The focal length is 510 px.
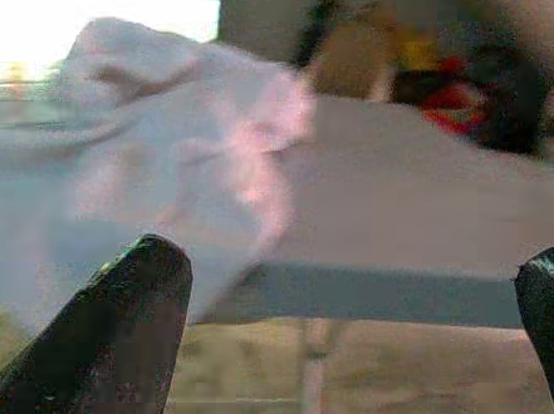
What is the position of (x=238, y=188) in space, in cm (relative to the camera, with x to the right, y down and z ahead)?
(-2.2, -1.0, 30.3)

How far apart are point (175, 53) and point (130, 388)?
37.8 centimetres

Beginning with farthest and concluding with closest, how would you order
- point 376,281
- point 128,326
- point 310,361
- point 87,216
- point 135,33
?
point 310,361
point 135,33
point 376,281
point 87,216
point 128,326

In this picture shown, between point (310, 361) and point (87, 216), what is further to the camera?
point (310, 361)

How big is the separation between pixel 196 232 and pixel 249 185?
5.6cm

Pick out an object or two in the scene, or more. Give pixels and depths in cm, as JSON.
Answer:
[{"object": "cloth", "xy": [128, 154], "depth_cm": 30.1}]

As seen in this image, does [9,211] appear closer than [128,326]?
No

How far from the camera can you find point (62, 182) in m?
0.277

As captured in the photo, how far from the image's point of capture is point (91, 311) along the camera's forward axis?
0.071 metres

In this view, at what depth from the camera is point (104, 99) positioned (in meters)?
0.348

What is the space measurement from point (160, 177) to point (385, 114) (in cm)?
63.9

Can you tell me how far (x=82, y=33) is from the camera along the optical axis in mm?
415

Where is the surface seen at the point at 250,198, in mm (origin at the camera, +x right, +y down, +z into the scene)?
(-15, -4, 303)

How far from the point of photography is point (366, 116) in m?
0.831

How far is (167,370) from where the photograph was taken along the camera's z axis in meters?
0.088

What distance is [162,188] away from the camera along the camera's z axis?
0.284 m

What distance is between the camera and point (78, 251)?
0.254 metres
